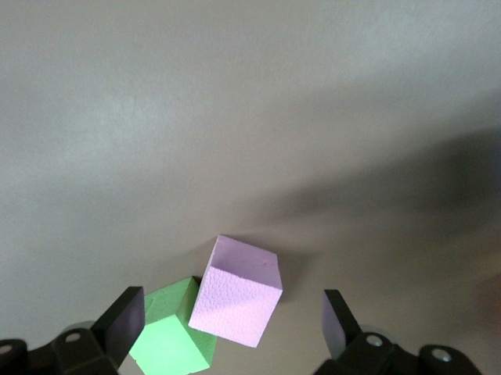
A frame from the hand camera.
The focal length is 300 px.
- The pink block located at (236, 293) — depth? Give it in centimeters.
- Approximately 23.5 cm
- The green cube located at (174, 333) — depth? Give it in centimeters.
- Approximately 25.2 cm
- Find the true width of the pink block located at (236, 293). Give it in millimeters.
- Approximately 61 mm
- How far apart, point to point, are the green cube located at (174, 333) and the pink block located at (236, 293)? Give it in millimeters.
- Approximately 69 mm
